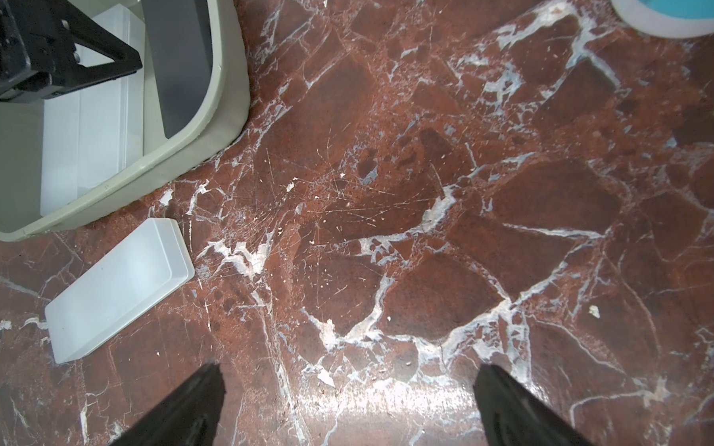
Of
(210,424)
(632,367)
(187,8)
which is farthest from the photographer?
(187,8)

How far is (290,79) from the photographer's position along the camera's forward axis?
0.258 meters

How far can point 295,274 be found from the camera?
0.242 metres

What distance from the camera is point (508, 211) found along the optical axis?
19.7 centimetres

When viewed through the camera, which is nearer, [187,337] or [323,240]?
[323,240]

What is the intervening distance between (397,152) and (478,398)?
17.0 cm

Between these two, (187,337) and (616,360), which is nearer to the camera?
(616,360)

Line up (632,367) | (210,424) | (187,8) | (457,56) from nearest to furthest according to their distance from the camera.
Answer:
(210,424) < (632,367) < (457,56) < (187,8)

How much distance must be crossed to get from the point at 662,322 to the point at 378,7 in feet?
0.976

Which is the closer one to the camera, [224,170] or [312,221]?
[312,221]

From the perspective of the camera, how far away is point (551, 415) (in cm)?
7.0

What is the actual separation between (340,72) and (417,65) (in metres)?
0.069

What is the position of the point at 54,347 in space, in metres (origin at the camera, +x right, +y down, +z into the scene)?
(-0.342, 0.132, 0.291)

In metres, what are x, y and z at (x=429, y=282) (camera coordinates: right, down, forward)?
(0.056, 0.043, 0.209)

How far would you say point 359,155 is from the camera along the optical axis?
9.15 inches

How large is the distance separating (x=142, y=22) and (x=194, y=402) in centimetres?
43.4

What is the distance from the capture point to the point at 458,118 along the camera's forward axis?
212 millimetres

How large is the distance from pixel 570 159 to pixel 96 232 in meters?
0.495

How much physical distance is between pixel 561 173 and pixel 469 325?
0.119 meters

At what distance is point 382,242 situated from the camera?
0.221 m

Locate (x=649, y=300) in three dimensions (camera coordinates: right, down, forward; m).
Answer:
(0.182, 0.045, 0.172)

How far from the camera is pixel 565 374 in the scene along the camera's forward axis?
18.1 cm

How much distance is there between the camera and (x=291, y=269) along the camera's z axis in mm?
243
